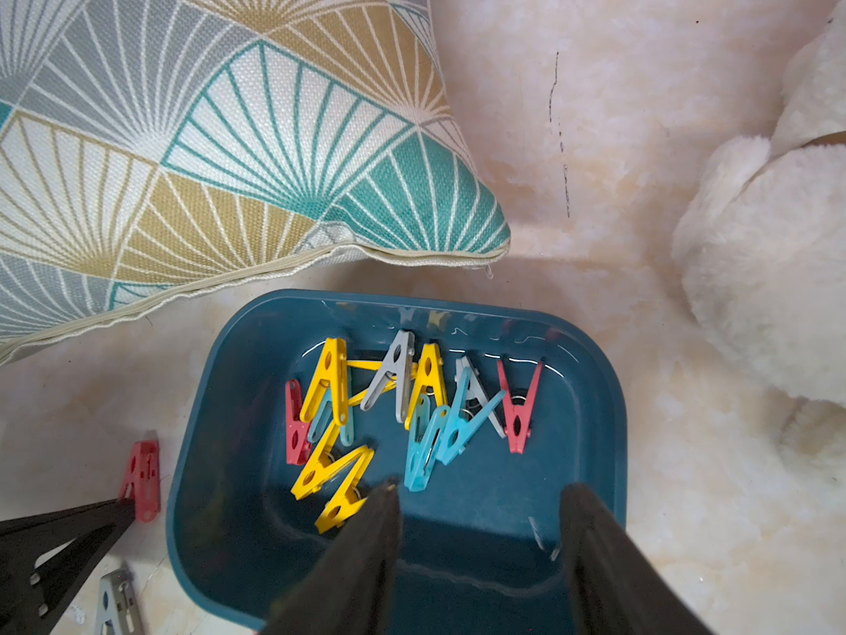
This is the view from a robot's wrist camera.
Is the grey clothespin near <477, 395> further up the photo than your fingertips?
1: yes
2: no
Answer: 1
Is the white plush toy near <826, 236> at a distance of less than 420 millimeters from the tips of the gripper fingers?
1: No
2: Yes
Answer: 2
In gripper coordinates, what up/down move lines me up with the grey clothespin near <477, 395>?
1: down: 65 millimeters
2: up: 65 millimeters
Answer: 1
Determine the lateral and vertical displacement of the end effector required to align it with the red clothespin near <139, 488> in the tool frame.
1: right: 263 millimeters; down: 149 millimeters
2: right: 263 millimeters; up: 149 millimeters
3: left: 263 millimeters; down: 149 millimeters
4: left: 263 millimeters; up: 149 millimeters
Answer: 3
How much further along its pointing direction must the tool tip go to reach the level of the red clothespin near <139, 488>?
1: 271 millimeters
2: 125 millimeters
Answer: 2
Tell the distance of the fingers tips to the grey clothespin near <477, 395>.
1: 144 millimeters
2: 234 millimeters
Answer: 1
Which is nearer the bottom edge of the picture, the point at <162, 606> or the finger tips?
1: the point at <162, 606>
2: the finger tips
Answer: 1
